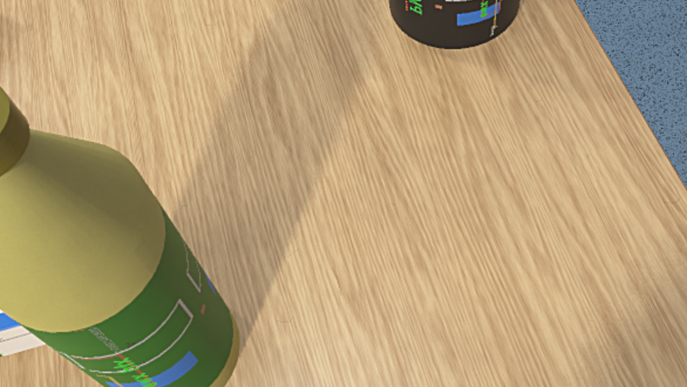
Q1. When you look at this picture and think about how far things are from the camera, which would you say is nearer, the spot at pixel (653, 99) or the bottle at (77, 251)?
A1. The bottle at (77, 251).

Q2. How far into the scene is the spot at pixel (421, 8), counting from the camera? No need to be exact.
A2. 46 centimeters.

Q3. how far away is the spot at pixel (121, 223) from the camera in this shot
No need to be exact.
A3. 27 centimeters.

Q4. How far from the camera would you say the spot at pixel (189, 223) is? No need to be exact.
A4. 45 centimeters.

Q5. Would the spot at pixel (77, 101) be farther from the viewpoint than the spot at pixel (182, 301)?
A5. Yes.

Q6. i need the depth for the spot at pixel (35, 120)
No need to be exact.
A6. 50 centimeters.

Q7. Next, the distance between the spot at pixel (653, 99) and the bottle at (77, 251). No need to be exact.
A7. 128 centimeters.

